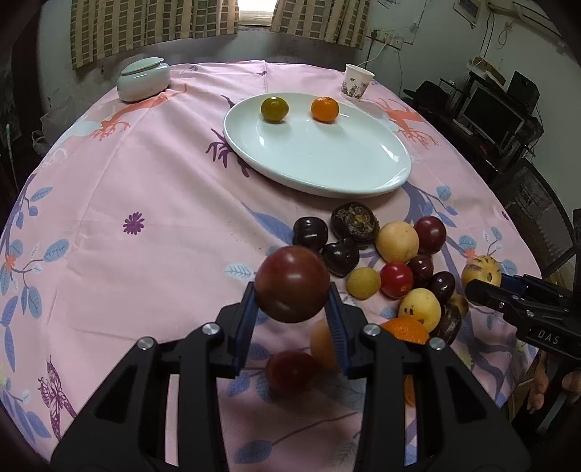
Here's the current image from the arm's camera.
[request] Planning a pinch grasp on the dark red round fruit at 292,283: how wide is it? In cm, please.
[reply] Close to 3.8 centimetres.
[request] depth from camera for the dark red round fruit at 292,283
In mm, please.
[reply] I'd estimate 101 millimetres.
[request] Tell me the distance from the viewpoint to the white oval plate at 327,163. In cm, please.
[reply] Approximately 26.8 centimetres.
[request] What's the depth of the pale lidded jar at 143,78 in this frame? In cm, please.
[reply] Roughly 32.1 centimetres from the viewpoint.
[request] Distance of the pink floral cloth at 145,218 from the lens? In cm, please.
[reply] Roughly 18.5 centimetres from the viewpoint.
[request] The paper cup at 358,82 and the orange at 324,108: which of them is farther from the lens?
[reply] The paper cup is the farther one.
